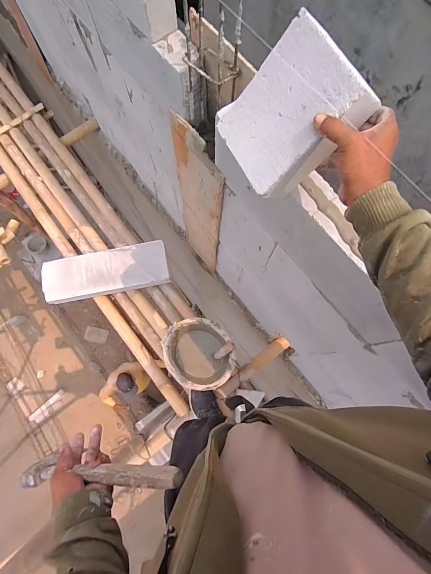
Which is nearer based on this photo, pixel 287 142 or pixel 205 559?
pixel 205 559

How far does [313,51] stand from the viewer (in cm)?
40.4

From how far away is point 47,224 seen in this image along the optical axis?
1.590 meters

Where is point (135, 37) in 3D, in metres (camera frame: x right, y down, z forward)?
(-0.192, -0.602, 0.723)

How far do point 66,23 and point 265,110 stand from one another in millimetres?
1132

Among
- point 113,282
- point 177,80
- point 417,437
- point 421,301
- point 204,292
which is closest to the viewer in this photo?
point 417,437

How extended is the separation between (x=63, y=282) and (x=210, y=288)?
3.906ft

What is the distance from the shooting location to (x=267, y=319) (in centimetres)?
141.5

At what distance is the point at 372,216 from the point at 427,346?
0.169 meters

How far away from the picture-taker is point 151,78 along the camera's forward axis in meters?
0.797

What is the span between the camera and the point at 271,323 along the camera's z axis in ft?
4.559

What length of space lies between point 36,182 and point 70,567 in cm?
176.0

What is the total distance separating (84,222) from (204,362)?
97.2 centimetres

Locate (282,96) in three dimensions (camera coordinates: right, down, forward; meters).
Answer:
(0.099, -0.283, 0.445)

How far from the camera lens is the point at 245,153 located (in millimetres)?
503

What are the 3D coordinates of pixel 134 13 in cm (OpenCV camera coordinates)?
(-17.7, -59.7, 65.6)

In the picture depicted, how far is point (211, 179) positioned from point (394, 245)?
604 millimetres

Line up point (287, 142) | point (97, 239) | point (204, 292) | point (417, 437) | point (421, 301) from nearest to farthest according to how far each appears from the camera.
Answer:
point (417, 437)
point (421, 301)
point (287, 142)
point (97, 239)
point (204, 292)

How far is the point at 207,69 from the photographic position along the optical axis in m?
0.690

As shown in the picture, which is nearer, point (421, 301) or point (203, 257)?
point (421, 301)

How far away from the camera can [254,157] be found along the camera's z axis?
0.492 metres

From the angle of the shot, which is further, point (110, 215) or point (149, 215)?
point (149, 215)

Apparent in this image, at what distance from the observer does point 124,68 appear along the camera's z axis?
0.916 metres
